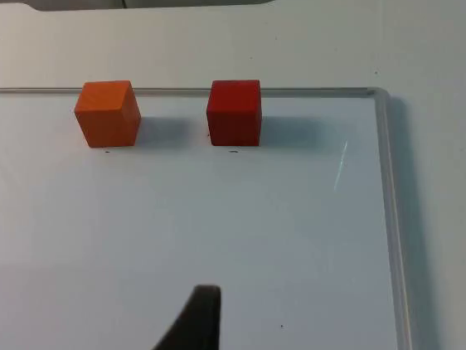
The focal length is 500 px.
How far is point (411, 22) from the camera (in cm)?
65.7
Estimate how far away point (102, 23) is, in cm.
73.1
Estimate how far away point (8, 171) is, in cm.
53.9
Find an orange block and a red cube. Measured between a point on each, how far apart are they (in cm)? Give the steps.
Orange block: pixel (107, 114), depth ≈ 50.8 cm
Red cube: pixel (235, 101), depth ≈ 49.8 cm
Gap in the image plane ≈ 12.8 cm
Depth gap = 50.8 − 49.8 = 1.0 cm
Total distance = √(gap in the image plane² + depth gap²) = √(12.8² + 1.0²) = 12.8 cm
